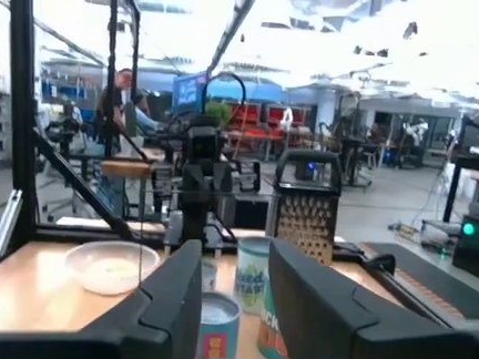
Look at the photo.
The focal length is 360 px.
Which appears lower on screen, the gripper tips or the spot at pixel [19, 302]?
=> the spot at pixel [19, 302]
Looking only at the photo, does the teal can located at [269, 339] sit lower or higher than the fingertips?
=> lower
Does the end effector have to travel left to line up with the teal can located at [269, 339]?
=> no
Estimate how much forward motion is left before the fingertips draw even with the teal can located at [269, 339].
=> 20.5 cm
